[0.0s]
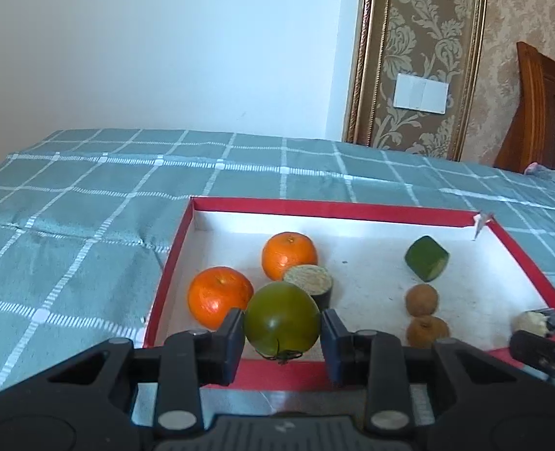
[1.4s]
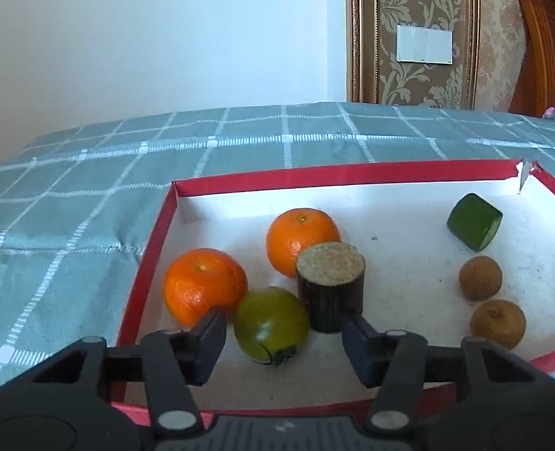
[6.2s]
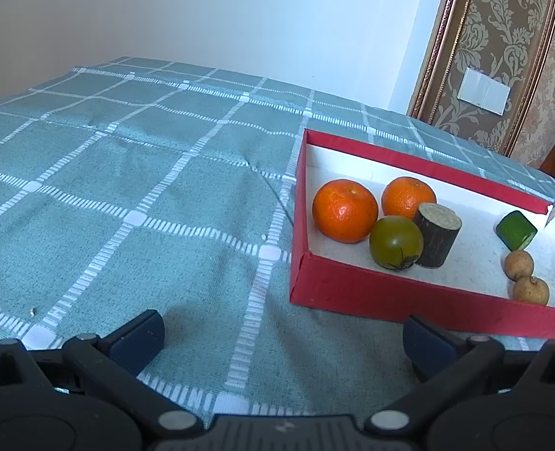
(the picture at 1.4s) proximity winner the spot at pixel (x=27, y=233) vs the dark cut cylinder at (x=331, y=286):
The dark cut cylinder at (x=331, y=286)
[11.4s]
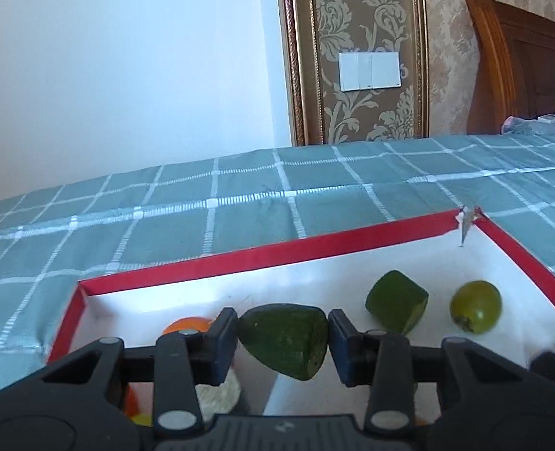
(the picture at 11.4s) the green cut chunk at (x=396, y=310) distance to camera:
8 inches
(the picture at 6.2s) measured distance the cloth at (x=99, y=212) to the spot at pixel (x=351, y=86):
31 inches
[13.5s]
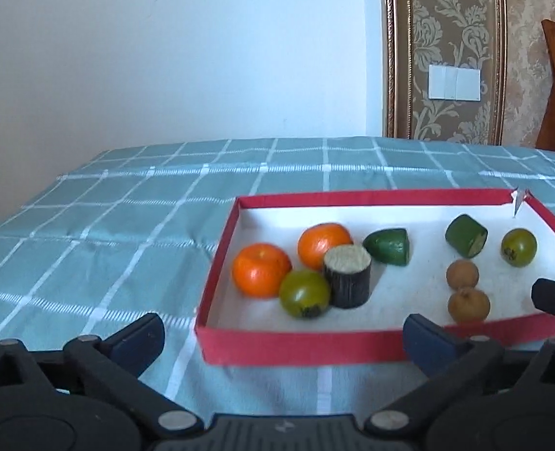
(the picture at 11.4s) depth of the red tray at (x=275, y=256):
10 inches
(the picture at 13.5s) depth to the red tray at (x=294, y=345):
8 inches
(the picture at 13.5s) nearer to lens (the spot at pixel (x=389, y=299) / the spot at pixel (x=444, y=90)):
The spot at pixel (x=389, y=299)
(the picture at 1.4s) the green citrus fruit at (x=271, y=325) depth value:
6 inches
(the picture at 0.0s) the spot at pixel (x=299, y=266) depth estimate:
10 inches
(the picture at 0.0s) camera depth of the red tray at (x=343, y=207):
14 inches
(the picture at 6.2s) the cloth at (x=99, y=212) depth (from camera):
8 inches
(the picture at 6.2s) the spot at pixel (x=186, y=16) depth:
28 inches
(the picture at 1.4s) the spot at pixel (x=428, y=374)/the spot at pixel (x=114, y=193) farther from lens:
The spot at pixel (x=114, y=193)
